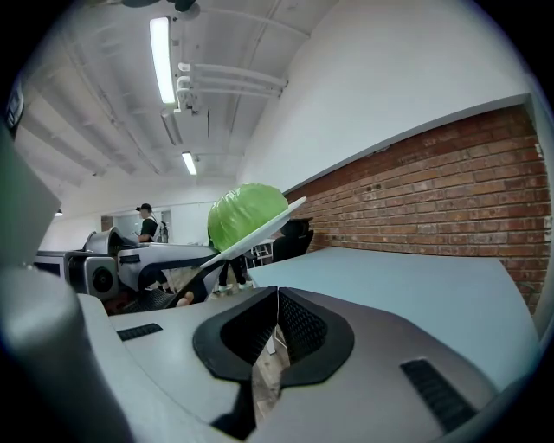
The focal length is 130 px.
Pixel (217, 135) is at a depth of 2327 mm.
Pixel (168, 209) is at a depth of 3483 mm.
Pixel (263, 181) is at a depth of 2133 mm.
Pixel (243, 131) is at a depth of 2367 mm.
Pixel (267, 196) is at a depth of 144 mm.
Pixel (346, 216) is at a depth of 968 mm.
